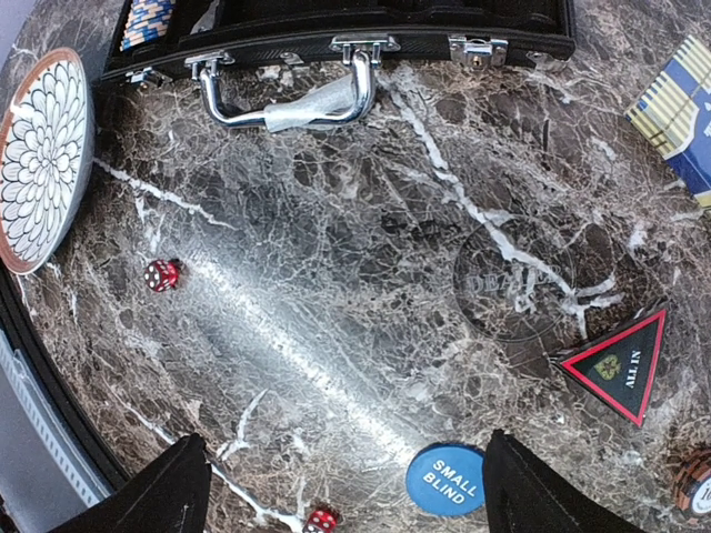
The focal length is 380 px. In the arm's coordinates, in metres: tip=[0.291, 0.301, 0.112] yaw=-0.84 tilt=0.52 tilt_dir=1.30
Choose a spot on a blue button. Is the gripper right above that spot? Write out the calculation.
Blue button: pixel (446, 476)
Spot straight below the gripper: (404, 365)
Error right in the image ≈ 0.025 m
Error up in the image ≈ -0.063 m
Image right, in the arm's axes = (cos(yaw), sin(yaw)) = (cos(-0.84), sin(-0.84)) = (0.667, -0.745)
Image up, in the arm's axes = (-sin(yaw), cos(yaw)) = (0.745, 0.667)
Move = error right × image right + error up × image up = 0.025 × (0.667, -0.745) + (-0.063) × (0.745, 0.667) = (-0.030, -0.061) m
New position = tip + move = (0.291, 0.301) + (-0.030, -0.061) = (0.261, 0.240) m
Length of the move = √((-0.030)² + (-0.061)²) = 0.068 m
Lined up (within 0.02 m)? 0.068 ≥ 0.02, so no
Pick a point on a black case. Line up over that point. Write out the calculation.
Black case: pixel (258, 30)
Spot straight below the gripper: (404, 365)
Error right in the image ≈ -0.065 m
Error up in the image ≈ 0.174 m
Image right, in the arm's axes = (cos(yaw), sin(yaw)) = (cos(-0.84), sin(-0.84)) = (0.667, -0.745)
Image up, in the arm's axes = (-sin(yaw), cos(yaw)) = (0.745, 0.667)
Move = error right × image right + error up × image up = -0.065 × (0.667, -0.745) + 0.174 × (0.745, 0.667) = (0.086, 0.164) m
New position = tip + move = (0.291, 0.301) + (0.086, 0.164) = (0.377, 0.465) m
Length of the move = √(0.086² + 0.164²) = 0.185 m
Lined up already (within 0.02 m)? 0.185 ≥ 0.02, so no
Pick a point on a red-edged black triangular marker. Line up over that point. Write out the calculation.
Red-edged black triangular marker: pixel (616, 366)
Spot straight below the gripper: (404, 365)
Error right in the image ≈ 0.107 m
Error up in the image ≈ 0.002 m
Image right, in the arm's axes = (cos(yaw), sin(yaw)) = (cos(-0.84), sin(-0.84)) = (0.667, -0.745)
Image up, in the arm's axes = (-sin(yaw), cos(yaw)) = (0.745, 0.667)
Move = error right × image right + error up × image up = 0.107 × (0.667, -0.745) + 0.002 × (0.745, 0.667) = (0.073, -0.078) m
New position = tip + move = (0.291, 0.301) + (0.073, -0.078) = (0.364, 0.223) m
Length of the move = √(0.073² + (-0.078)²) = 0.107 m
Lined up already (within 0.02 m)? 0.107 ≥ 0.02, so no
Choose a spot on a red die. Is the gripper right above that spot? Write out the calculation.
Red die: pixel (161, 274)
Spot straight below the gripper: (404, 365)
Error right in the image ≈ -0.147 m
Error up in the image ≈ 0.046 m
Image right, in the arm's axes = (cos(yaw), sin(yaw)) = (cos(-0.84), sin(-0.84)) = (0.667, -0.745)
Image up, in the arm's axes = (-sin(yaw), cos(yaw)) = (0.745, 0.667)
Move = error right × image right + error up × image up = -0.147 × (0.667, -0.745) + 0.046 × (0.745, 0.667) = (-0.064, 0.140) m
New position = tip + move = (0.291, 0.301) + (-0.064, 0.140) = (0.227, 0.441) m
Length of the move = √((-0.064)² + 0.140²) = 0.154 m
Lined up (within 0.02 m)? 0.154 ≥ 0.02, so no
